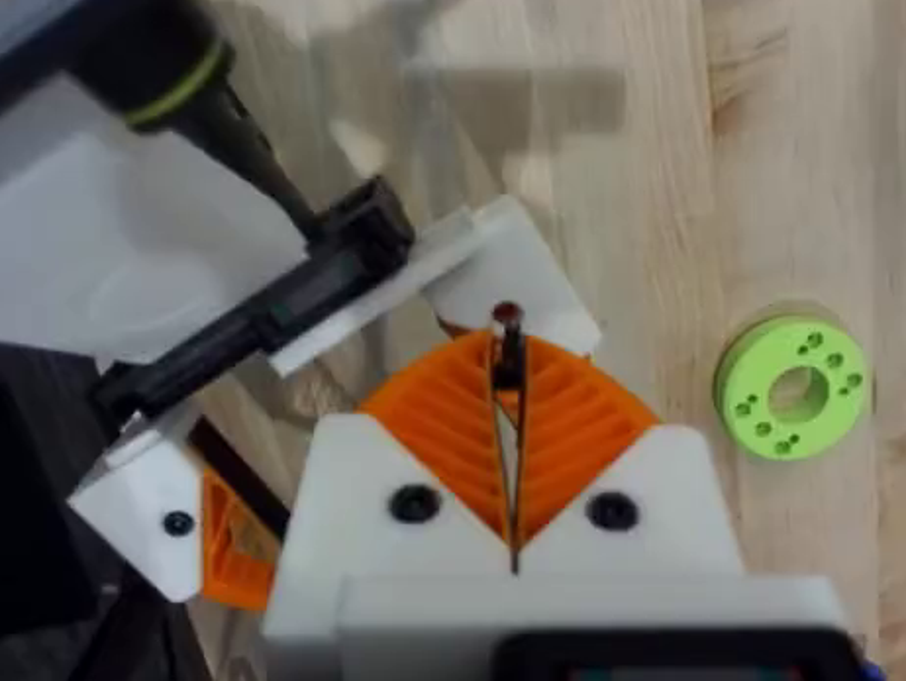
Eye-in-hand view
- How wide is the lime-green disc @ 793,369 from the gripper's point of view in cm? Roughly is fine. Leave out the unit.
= 9
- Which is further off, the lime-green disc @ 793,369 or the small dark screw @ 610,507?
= lime-green disc
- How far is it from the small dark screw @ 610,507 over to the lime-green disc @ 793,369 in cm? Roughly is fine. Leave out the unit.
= 34
